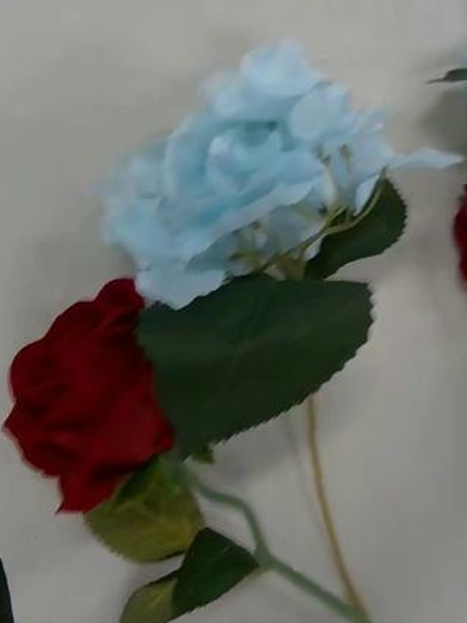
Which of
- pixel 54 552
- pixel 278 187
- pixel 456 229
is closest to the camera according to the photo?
pixel 278 187

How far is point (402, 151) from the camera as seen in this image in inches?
13.99

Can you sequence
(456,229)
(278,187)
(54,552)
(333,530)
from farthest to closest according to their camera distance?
(456,229)
(333,530)
(54,552)
(278,187)

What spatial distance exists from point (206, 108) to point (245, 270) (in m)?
0.07

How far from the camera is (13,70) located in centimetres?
27.5

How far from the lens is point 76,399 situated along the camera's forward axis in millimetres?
201

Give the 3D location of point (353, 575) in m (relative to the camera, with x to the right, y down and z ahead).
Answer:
(0.064, 0.140, 0.304)

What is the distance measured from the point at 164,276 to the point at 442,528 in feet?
0.76

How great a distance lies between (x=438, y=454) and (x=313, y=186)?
0.625ft

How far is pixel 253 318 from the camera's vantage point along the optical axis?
21.1 centimetres

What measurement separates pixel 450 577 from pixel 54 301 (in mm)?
266

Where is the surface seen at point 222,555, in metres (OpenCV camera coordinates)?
(-0.004, 0.099, 0.236)

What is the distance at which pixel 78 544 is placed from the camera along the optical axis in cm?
25.9

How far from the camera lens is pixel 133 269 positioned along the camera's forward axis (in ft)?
0.93

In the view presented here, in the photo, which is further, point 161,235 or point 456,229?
point 456,229

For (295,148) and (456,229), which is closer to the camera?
(295,148)

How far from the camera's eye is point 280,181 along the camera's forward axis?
22.3cm

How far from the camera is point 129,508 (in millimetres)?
263

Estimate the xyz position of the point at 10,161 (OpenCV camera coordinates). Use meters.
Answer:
(-0.103, -0.070, 0.269)

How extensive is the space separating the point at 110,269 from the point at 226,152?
9.1cm

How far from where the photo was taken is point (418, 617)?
0.31 metres

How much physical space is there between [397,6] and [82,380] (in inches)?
12.93

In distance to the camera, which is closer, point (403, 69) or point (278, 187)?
point (278, 187)
